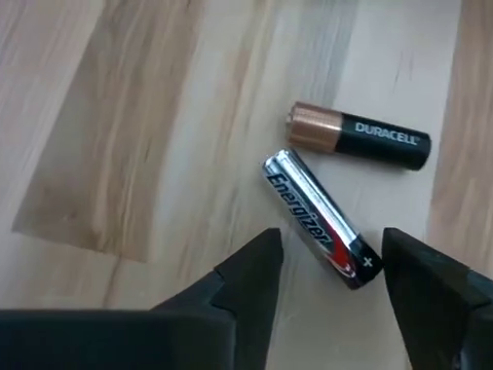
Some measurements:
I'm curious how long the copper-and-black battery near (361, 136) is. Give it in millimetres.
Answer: 50 mm
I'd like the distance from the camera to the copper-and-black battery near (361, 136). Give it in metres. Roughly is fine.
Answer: 0.11 m
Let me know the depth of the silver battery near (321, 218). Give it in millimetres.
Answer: 103 mm
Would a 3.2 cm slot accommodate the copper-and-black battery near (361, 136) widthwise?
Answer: yes
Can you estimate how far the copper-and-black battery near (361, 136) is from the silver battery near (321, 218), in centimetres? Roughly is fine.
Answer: 3 cm
